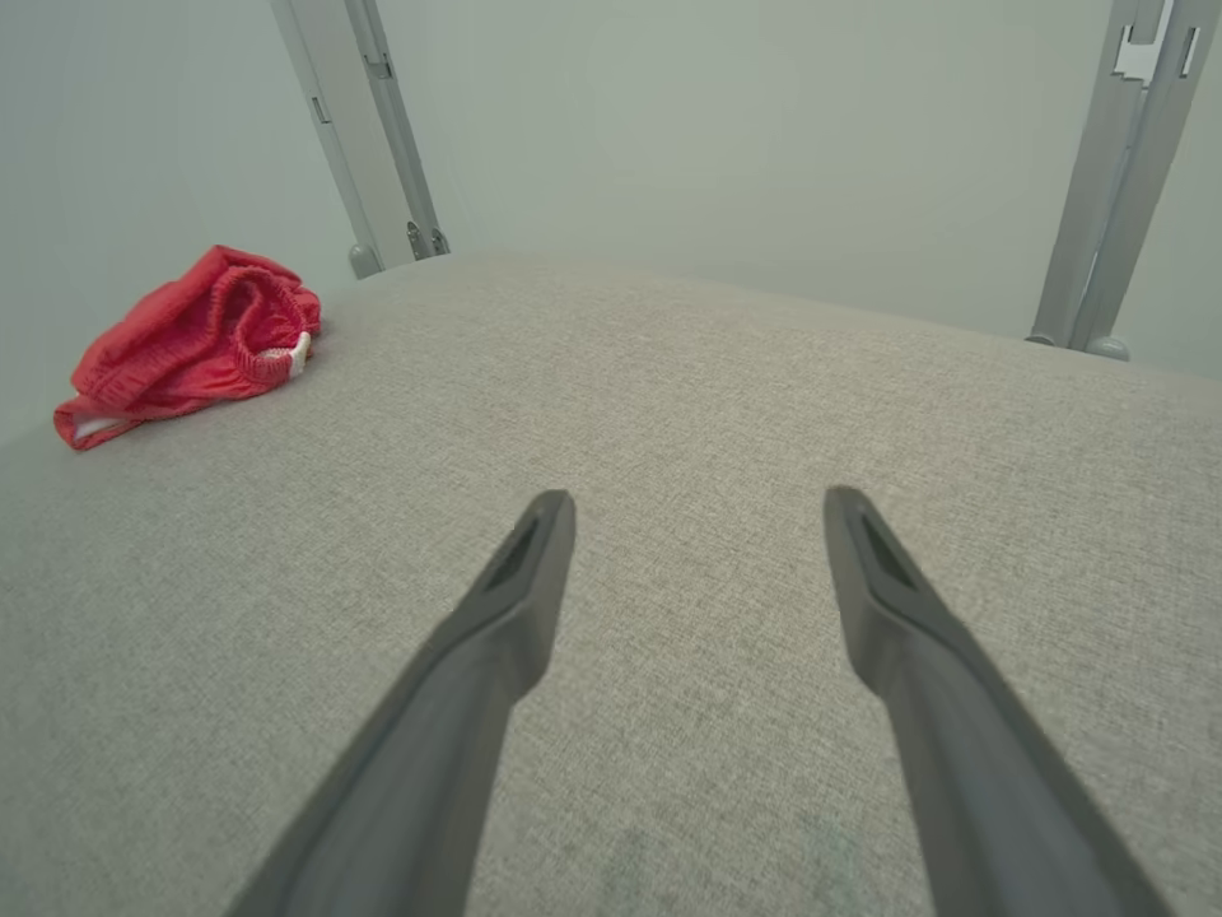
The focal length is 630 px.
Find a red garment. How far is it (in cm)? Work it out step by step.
Location: (195, 343)
Edge pixels: (140, 300), (216, 404)
Size in pixels = √((216 - 140)² + (404 - 300)²) = 129 px
Physical size ≈ 7.4 cm
Depth = focal length × physical size / size in pixels = 630 × 7.4 / 129 = 36.1 cm
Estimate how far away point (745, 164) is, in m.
0.72
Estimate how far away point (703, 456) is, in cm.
27.9
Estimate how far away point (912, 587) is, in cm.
8.4
